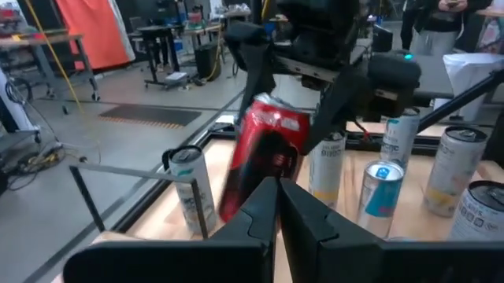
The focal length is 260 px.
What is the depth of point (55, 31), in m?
3.73
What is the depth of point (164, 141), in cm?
267.2
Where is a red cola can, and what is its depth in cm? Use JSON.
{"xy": [276, 124], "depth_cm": 20.6}
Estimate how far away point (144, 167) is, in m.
2.23
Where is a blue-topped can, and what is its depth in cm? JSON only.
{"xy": [383, 172], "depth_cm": 36.5}
